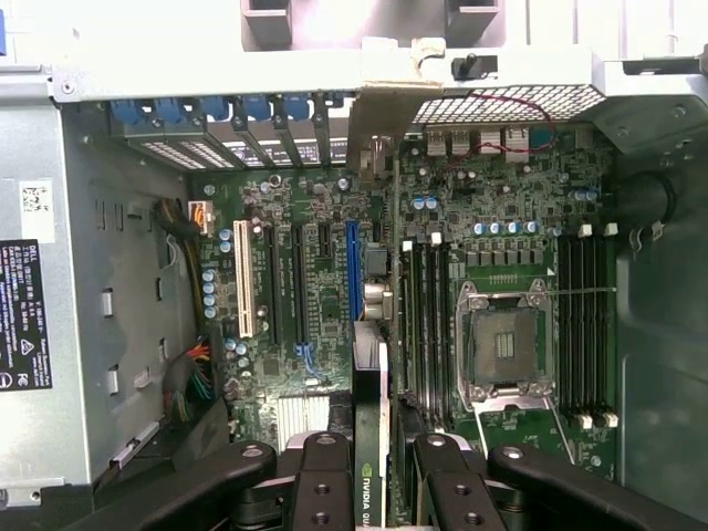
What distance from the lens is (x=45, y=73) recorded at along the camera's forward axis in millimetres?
176

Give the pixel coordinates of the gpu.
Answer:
(383, 365)

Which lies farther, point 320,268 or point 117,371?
point 320,268

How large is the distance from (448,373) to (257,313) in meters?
0.15

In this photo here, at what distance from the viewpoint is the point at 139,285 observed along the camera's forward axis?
24.6cm

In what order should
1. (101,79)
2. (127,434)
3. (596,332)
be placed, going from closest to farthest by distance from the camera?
(101,79) < (127,434) < (596,332)

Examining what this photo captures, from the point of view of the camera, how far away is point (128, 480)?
0.668 feet

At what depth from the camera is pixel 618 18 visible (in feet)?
1.15

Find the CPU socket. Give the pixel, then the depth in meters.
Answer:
(502, 343), 0.339 meters

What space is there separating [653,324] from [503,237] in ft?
0.39

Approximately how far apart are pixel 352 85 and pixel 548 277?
235 millimetres

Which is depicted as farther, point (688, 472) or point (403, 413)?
point (688, 472)

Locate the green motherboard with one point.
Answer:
(320, 320)

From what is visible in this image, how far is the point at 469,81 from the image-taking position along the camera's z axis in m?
0.18

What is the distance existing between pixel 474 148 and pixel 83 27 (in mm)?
311

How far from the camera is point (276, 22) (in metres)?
0.31

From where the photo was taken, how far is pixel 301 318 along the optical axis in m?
0.33

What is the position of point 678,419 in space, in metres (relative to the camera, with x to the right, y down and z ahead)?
(0.216, 0.099, 0.285)

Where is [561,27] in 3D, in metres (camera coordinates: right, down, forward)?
(0.170, -0.198, 0.351)

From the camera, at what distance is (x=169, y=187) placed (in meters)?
0.29
